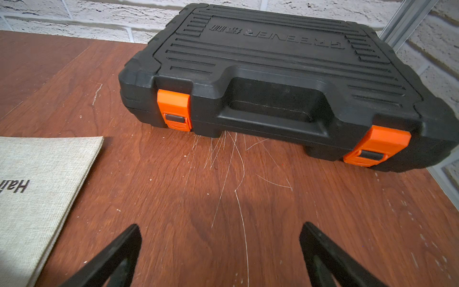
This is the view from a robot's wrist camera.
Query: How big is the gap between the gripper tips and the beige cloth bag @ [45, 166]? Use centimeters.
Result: 22
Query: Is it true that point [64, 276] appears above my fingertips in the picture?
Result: no
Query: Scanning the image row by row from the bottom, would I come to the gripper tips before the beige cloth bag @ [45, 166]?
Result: yes
